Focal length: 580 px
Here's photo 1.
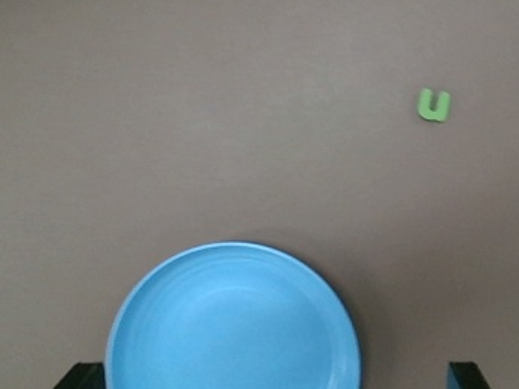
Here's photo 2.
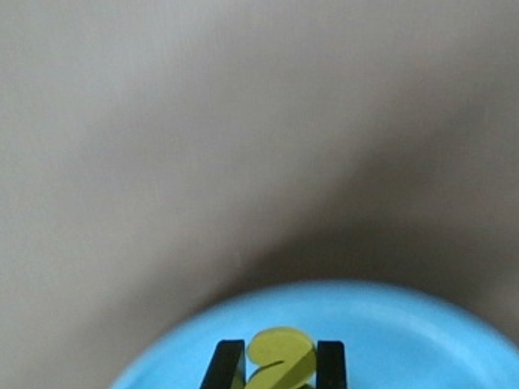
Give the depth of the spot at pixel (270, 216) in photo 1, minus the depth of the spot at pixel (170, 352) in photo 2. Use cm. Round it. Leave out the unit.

25

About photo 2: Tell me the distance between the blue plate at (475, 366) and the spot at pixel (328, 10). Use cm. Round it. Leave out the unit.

15

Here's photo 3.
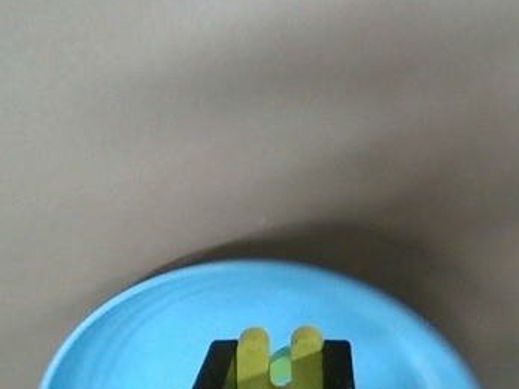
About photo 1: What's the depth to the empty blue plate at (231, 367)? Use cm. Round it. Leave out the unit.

48

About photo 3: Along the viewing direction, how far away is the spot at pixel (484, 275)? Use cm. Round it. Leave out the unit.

24

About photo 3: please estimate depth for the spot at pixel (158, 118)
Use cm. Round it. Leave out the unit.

24

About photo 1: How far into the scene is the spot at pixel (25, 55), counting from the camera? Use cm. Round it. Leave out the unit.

50

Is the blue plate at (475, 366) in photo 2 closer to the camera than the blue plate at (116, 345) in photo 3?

yes

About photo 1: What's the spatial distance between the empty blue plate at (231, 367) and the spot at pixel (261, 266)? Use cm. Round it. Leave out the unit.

9

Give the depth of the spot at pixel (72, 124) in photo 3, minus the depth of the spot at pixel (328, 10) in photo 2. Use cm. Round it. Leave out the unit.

4

